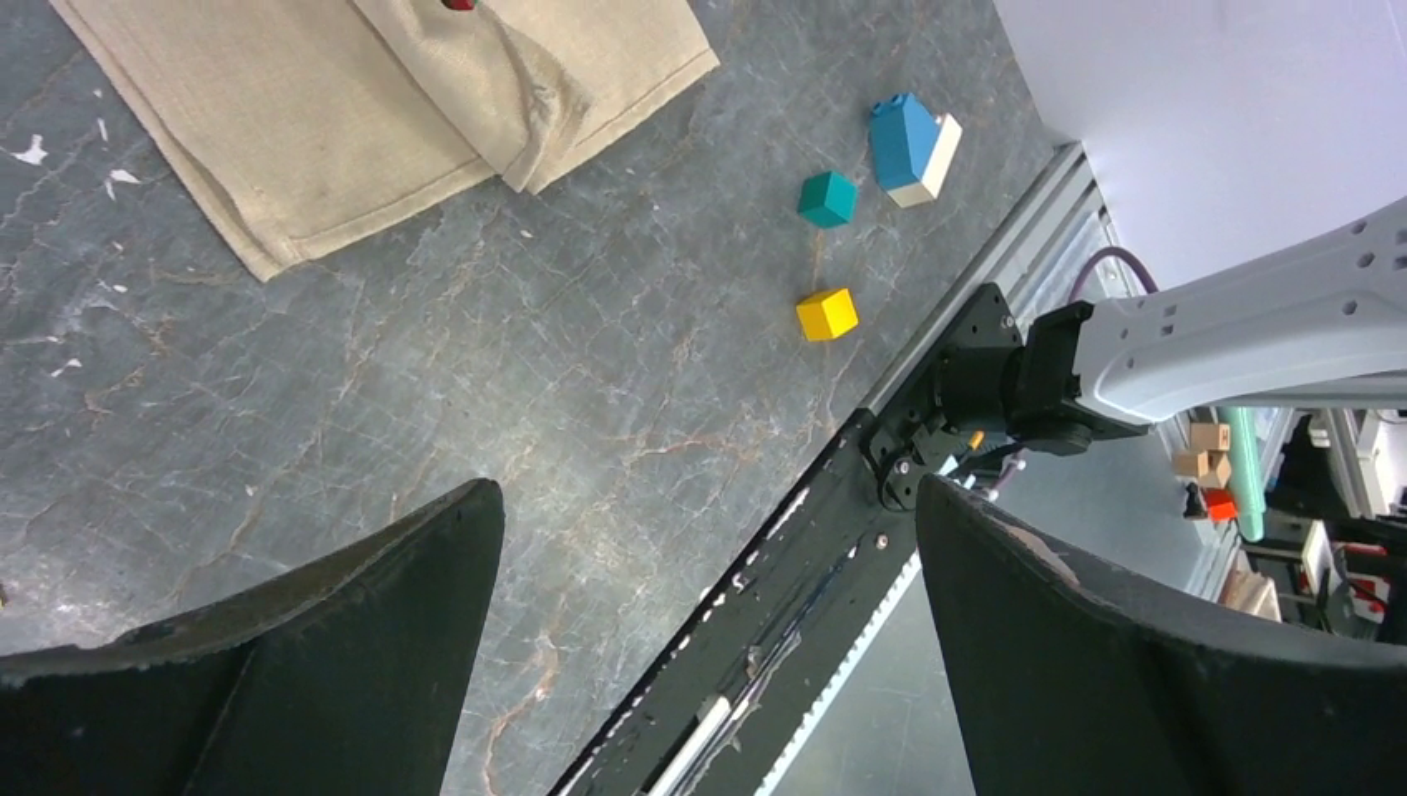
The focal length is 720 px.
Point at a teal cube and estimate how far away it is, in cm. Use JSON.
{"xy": [828, 191], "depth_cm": 45.2}
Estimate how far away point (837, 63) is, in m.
0.490
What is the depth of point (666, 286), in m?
0.411
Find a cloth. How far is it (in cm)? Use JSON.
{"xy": [329, 111], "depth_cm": 30.9}
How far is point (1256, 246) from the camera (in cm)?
63.9
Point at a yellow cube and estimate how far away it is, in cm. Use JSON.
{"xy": [828, 315], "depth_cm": 45.3}
